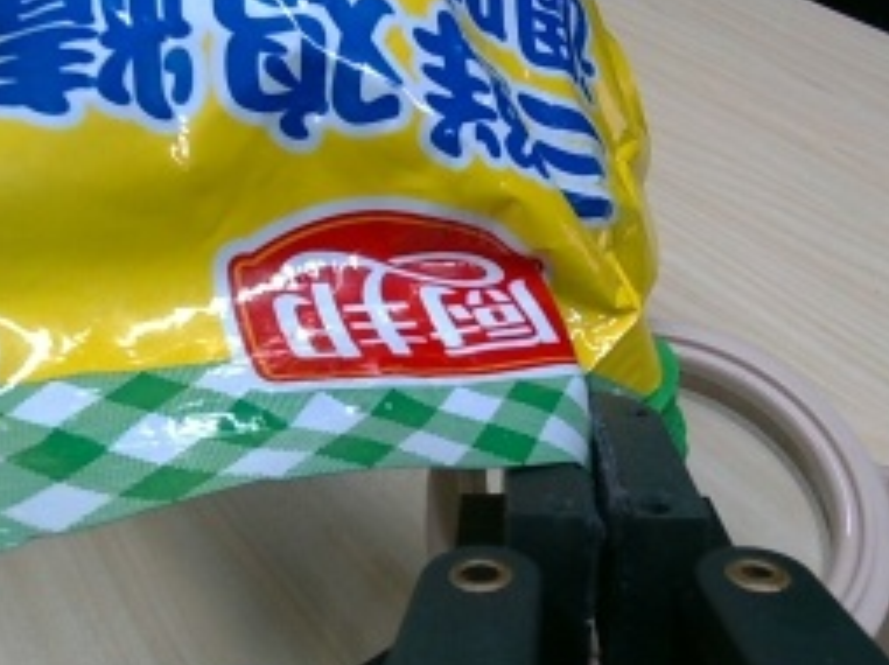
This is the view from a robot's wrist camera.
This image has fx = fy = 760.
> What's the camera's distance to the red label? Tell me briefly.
Around 94 mm.
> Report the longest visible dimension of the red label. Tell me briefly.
Around 39 mm long.
